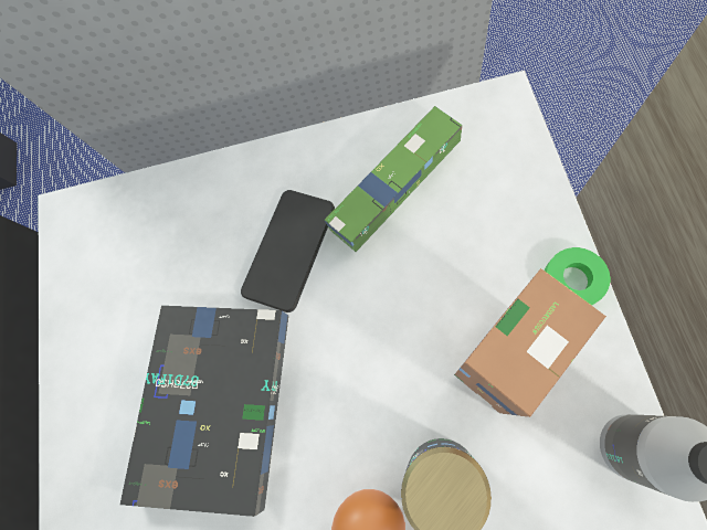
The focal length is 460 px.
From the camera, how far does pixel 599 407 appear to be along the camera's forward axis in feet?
1.526

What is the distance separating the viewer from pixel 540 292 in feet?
1.169

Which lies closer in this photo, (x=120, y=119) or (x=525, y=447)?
(x=525, y=447)

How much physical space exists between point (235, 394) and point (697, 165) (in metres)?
0.733

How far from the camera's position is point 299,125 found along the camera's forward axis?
87.6cm

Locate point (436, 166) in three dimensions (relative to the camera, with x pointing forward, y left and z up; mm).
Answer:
(576, -107, 126)

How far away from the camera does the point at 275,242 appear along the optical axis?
0.571 meters

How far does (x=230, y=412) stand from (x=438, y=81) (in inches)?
26.01

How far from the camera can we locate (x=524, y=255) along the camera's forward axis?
0.525 meters

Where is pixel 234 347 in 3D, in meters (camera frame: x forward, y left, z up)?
(0.518, 0.130, -0.091)

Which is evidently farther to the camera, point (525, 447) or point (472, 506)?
point (525, 447)

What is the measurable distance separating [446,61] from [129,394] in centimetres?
69.7

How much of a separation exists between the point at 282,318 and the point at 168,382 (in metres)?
0.139

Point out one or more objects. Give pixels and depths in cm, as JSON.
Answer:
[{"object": "box", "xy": [530, 347], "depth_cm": 34.5}, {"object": "phone", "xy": [287, 251], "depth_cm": 56.5}, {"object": "book", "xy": [208, 411], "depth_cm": 50.2}, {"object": "can", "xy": [445, 488], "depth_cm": 37.0}]

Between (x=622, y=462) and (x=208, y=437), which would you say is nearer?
(x=622, y=462)

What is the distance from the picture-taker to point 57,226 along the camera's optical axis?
2.082 feet

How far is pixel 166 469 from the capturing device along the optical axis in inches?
19.33

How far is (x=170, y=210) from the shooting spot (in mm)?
616
